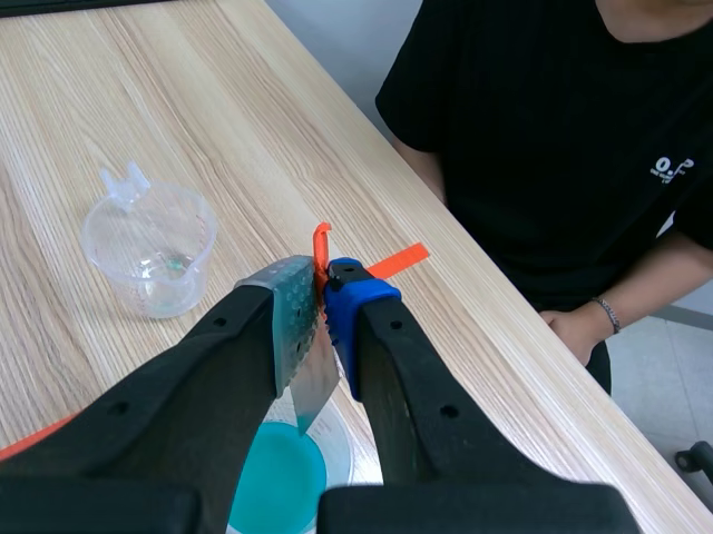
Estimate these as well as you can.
**Question:** What depth does the camera see point (x=95, y=31) at? A rough figure will do.
**Answer:** 54 centimeters

**Question:** how far away is point (x=588, y=453) from point (x=344, y=127)
A rough figure will do.
**Answer:** 45 centimeters

**Question:** Camera-to-point (x=344, y=127) range? A rough figure will do.
**Answer:** 56 centimeters

**Question:** What's the camera's distance to point (x=543, y=429)? A rough figure will do.
**Answer:** 41 centimeters

**Question:** For this image, is point (x=488, y=438) less than 3 centimeters away from the camera? Reply YES or NO.
**Answer:** NO

**Question:** what is distance of point (x=540, y=384) to the camera
A rough figure will do.
**Answer:** 44 centimeters

**Question:** What depth does the camera see point (x=586, y=48) at? A rough figure will do.
**Answer:** 40 centimeters

**Question:** Length of the straight line joining point (x=540, y=384) and point (x=543, y=429)? A rough figure will do.
**Answer:** 4 centimeters

